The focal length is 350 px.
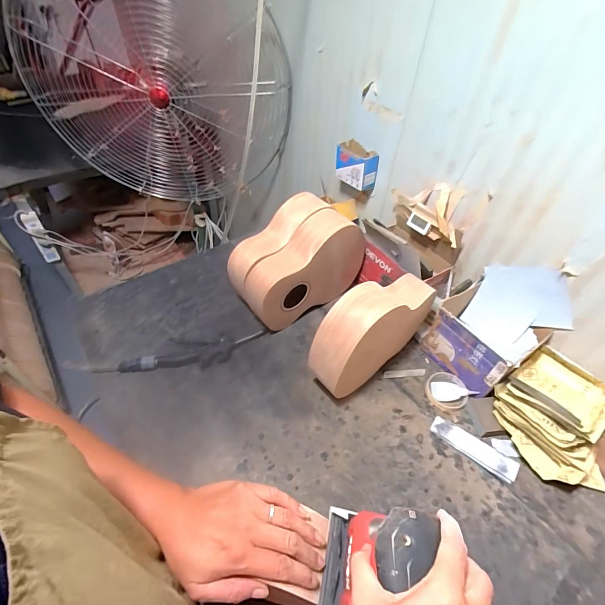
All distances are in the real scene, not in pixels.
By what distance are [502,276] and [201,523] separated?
27.60 inches

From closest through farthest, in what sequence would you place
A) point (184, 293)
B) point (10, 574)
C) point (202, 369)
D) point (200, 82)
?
1. point (10, 574)
2. point (202, 369)
3. point (184, 293)
4. point (200, 82)

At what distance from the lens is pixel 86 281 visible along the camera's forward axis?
1821 mm

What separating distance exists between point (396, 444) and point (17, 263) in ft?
6.561

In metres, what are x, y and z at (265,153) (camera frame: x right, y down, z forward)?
(-0.125, -0.499, 1.156)

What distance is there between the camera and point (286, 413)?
0.691m

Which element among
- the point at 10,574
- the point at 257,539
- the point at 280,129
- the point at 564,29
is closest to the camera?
the point at 10,574

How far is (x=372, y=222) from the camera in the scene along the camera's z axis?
0.784 metres

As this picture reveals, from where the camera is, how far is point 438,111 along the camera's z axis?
702 millimetres

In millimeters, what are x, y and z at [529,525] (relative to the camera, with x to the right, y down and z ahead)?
(375, 368, 571)

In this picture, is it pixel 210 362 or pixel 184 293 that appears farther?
pixel 184 293

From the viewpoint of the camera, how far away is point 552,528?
1.872 feet

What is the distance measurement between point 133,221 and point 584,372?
6.372 feet

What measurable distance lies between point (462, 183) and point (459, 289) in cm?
23.4

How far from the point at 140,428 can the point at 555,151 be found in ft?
2.848

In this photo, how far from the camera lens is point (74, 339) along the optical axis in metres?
1.999

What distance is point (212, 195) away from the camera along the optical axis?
4.352ft

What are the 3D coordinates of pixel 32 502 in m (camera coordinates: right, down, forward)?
(-0.162, 0.120, 0.208)

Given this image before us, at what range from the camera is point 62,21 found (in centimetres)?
161.0

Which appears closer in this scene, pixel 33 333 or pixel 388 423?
pixel 388 423

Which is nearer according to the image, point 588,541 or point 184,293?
point 588,541

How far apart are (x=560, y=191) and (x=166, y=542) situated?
74.2 centimetres

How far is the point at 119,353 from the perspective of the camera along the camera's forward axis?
0.758 meters
